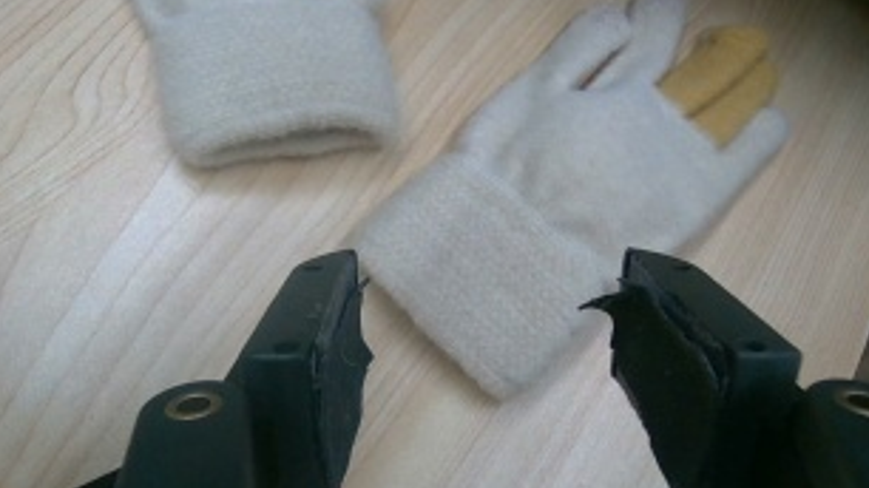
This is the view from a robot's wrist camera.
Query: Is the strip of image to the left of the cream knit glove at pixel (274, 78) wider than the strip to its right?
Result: no
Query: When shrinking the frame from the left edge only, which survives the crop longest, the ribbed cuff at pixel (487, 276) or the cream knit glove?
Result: the ribbed cuff
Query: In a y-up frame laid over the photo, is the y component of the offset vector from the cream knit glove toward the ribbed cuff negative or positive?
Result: negative
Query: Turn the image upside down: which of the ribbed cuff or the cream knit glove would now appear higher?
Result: the ribbed cuff
